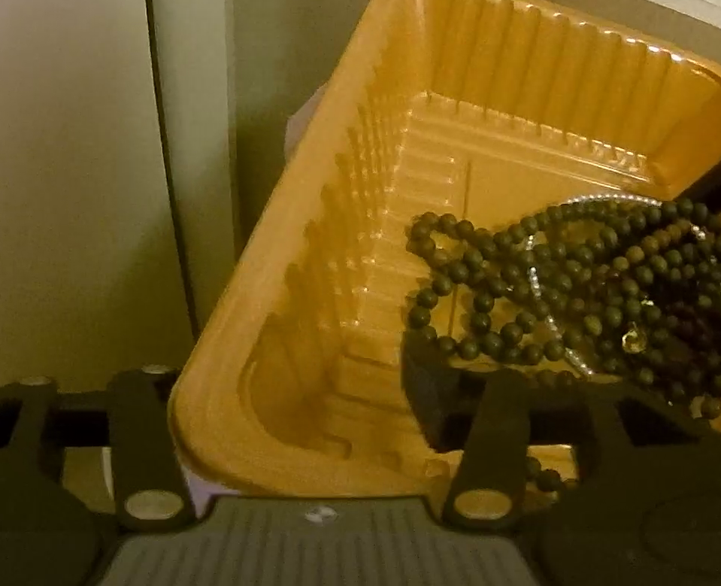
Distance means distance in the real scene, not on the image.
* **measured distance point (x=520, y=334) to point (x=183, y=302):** 52.9cm
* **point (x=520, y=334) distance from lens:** 20.0cm
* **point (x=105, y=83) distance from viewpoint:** 36.6cm
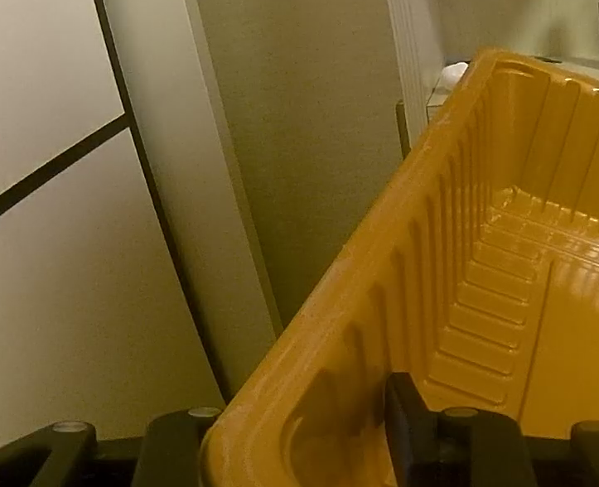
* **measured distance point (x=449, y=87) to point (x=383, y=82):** 10.5cm
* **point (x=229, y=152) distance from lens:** 45.0cm
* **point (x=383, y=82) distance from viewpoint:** 42.7cm
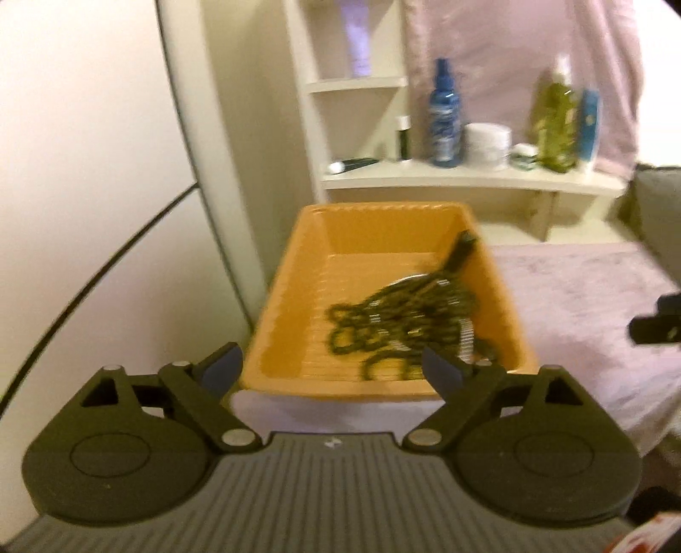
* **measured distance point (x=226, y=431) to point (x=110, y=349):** 34.9cm
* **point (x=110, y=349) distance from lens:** 30.5cm
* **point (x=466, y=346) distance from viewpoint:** 24.0cm
